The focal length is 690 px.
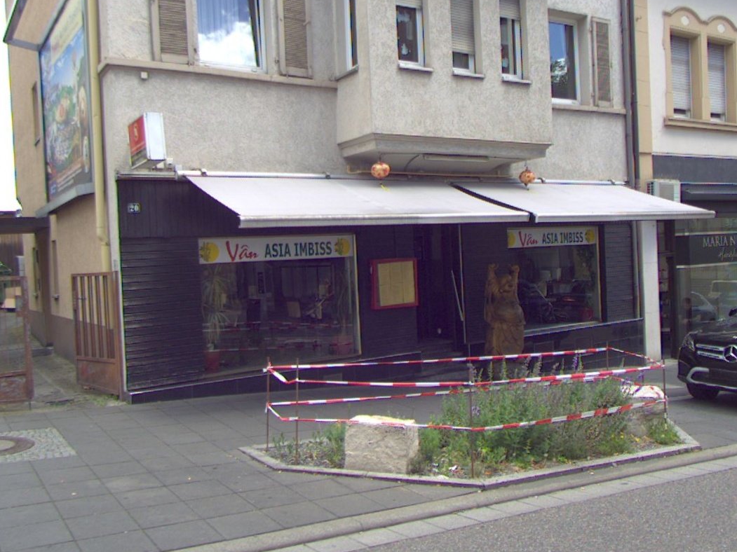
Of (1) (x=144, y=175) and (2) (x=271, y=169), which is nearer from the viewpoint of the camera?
(1) (x=144, y=175)

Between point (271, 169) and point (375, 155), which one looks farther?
point (375, 155)

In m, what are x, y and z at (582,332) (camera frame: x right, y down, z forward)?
(3.88, 0.99, 12.88)

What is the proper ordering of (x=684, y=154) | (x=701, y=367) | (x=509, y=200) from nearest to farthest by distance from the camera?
(x=701, y=367) < (x=509, y=200) < (x=684, y=154)

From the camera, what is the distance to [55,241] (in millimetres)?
11667

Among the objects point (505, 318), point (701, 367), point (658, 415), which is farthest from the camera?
point (505, 318)

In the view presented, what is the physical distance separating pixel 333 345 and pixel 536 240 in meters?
4.42

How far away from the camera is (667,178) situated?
45.1 feet

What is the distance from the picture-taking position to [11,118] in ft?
50.9

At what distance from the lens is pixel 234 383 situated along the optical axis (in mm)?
8858

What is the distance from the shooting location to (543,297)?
13418 millimetres

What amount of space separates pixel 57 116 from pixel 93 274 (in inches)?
120

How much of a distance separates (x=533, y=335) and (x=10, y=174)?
12661mm

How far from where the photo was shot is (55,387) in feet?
29.3

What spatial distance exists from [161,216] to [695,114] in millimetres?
11940

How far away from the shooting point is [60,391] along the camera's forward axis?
8742 mm

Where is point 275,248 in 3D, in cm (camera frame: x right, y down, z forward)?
(-131, -37, 953)

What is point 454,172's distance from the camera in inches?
443

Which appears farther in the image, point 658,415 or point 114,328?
point 114,328

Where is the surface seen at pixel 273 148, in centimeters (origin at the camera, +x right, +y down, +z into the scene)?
(-131, -168, 938)

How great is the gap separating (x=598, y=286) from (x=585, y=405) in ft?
22.5

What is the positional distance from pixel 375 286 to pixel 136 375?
11.9 feet

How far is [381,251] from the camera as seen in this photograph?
407 inches
